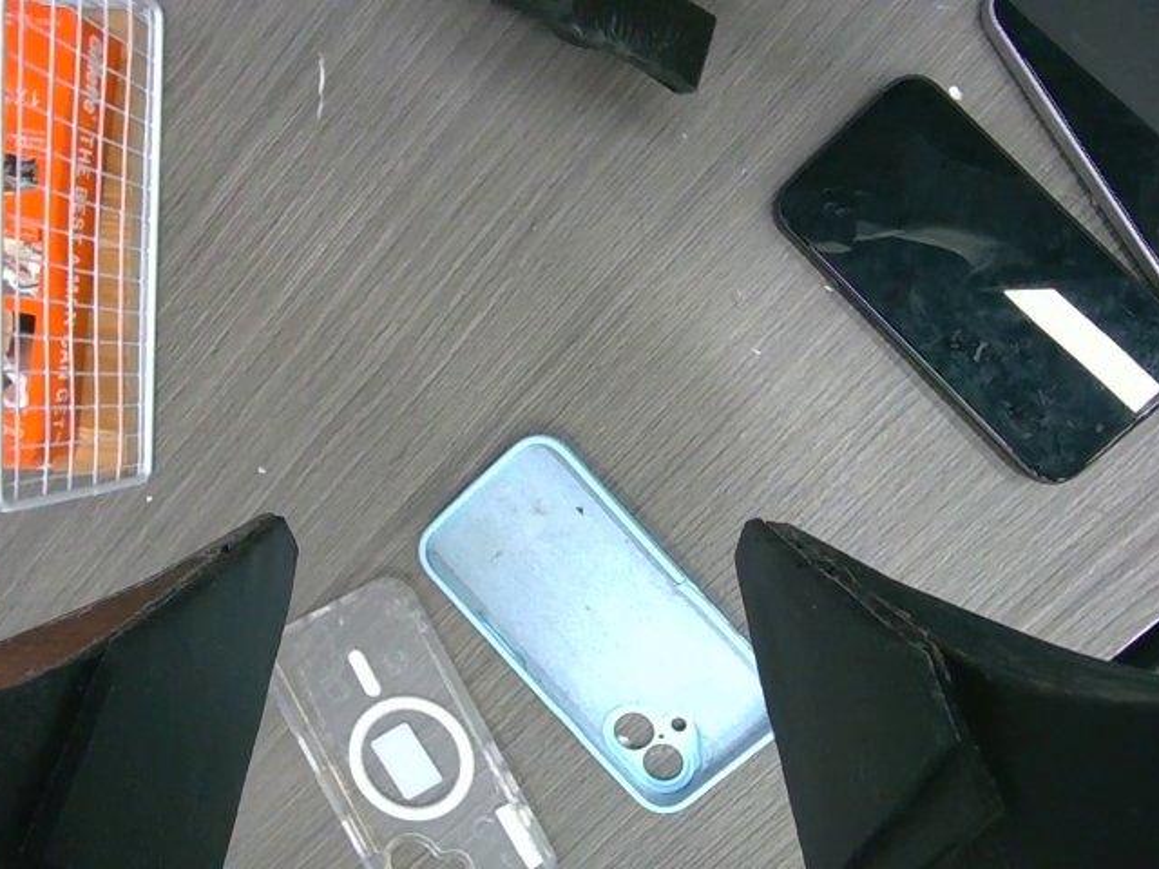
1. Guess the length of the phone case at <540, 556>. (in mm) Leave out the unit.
155
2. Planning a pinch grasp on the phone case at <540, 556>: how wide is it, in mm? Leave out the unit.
79
